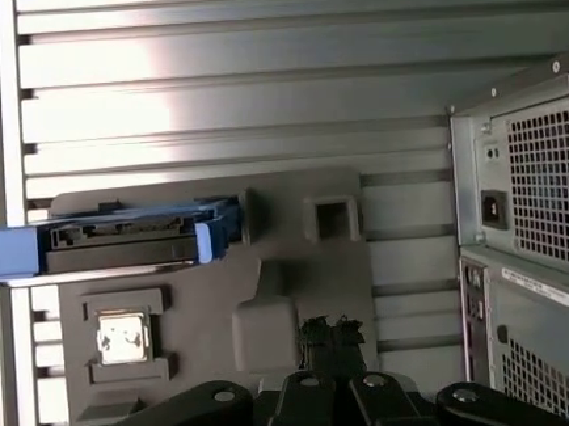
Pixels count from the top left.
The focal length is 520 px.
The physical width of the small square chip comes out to 36 mm.
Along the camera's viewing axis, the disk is 215 mm out.
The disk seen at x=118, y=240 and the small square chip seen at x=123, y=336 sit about 161 mm from each other.
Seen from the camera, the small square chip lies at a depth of 346 mm.
